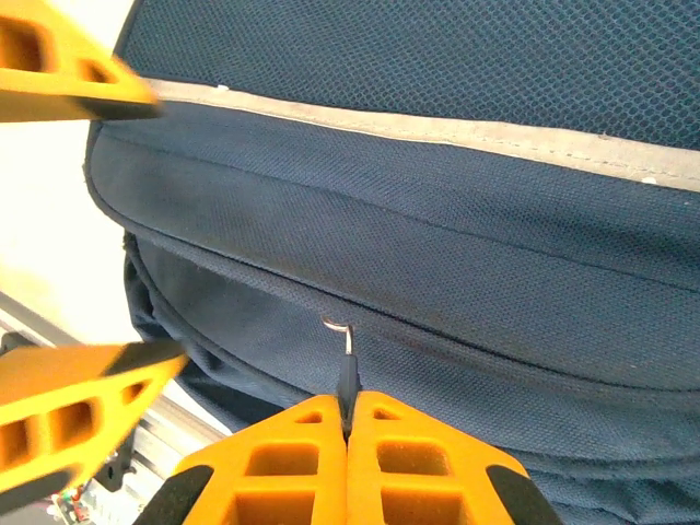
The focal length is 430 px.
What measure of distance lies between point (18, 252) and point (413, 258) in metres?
0.46

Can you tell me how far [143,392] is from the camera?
0.375 ft

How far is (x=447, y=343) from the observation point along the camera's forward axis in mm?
109

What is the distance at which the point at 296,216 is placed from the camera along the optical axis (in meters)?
0.13

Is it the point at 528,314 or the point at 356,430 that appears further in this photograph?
the point at 528,314

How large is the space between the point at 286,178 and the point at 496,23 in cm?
7.1

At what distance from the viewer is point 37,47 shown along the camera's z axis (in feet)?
0.33

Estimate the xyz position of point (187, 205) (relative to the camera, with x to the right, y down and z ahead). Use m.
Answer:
(-0.053, -0.018, 0.143)

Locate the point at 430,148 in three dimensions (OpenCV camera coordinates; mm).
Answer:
(22, -29, 113)

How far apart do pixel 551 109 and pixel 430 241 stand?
0.141 ft

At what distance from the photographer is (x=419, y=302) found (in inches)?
4.42

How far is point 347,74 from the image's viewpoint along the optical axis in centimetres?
12.8

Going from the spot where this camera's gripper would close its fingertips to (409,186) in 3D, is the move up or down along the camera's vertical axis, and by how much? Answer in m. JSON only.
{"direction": "up", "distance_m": 0.053}

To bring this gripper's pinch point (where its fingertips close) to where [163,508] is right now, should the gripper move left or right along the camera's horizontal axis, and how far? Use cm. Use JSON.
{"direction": "left", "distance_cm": 2.4}

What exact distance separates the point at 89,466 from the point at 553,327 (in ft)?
0.40

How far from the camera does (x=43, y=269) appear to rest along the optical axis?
1.306 feet

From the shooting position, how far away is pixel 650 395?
0.313 ft

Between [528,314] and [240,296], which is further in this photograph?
[240,296]

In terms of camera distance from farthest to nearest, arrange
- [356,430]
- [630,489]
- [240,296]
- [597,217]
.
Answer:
[240,296] → [630,489] → [597,217] → [356,430]

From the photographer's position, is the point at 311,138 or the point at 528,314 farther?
the point at 311,138

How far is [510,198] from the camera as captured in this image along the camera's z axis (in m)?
0.10

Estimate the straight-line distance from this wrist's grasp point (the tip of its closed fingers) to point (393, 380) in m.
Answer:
0.03

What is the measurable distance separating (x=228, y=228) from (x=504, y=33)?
0.09 meters

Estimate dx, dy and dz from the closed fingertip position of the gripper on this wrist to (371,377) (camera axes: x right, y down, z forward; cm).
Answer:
(0.6, 0.0, 3.1)

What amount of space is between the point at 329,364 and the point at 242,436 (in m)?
0.06

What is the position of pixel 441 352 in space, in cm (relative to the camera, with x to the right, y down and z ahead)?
(2.4, 2.4, 11.1)

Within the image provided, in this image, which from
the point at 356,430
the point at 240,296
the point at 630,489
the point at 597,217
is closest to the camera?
the point at 356,430
